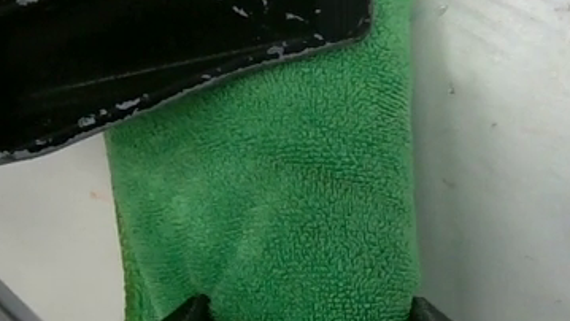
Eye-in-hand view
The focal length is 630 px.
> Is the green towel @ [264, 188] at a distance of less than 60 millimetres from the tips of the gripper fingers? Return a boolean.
True
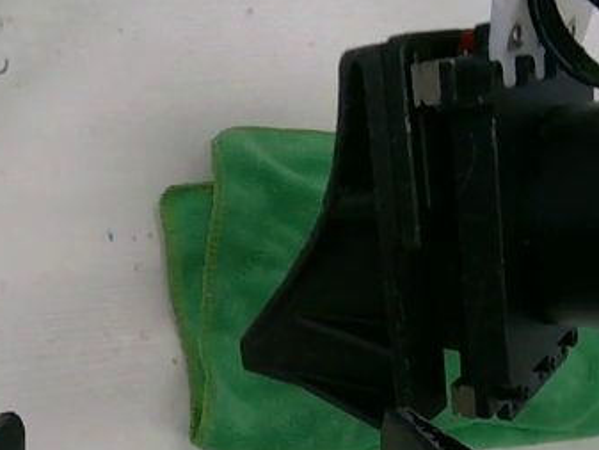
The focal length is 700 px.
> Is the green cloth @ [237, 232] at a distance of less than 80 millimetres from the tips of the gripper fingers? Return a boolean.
False
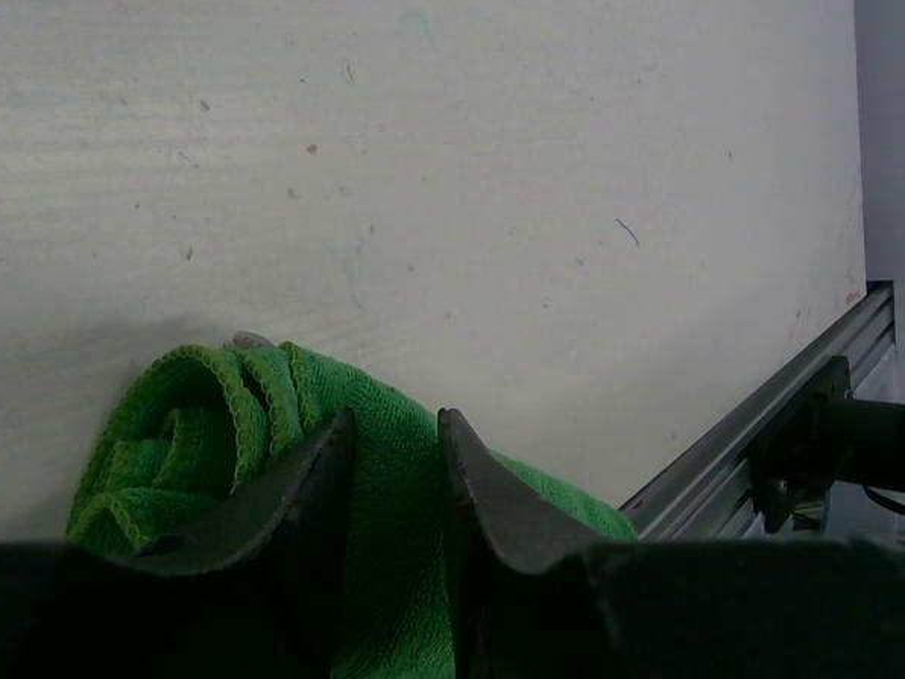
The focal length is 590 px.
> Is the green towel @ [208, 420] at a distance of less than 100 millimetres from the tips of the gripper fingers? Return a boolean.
True
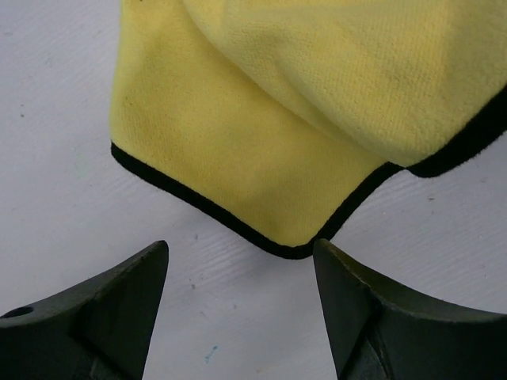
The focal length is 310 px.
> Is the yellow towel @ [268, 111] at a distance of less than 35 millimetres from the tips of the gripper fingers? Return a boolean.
False
